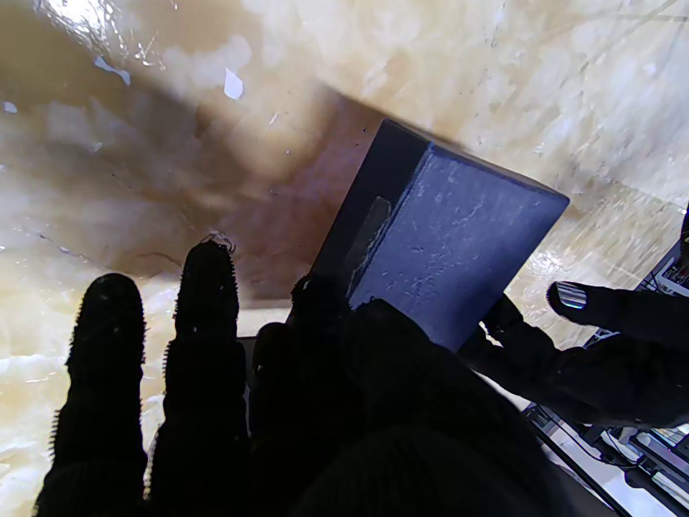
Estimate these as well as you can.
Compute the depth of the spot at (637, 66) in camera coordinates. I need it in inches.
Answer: Its depth is about 13.0 in.
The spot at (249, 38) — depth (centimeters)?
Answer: Around 14.9 cm.
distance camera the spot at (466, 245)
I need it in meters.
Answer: 0.173 m from the camera.
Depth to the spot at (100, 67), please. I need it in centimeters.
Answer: I'd say 12.5 cm.
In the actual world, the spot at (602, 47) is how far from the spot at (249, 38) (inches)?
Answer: Straight line: 10.4 in.
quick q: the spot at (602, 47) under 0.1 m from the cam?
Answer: no
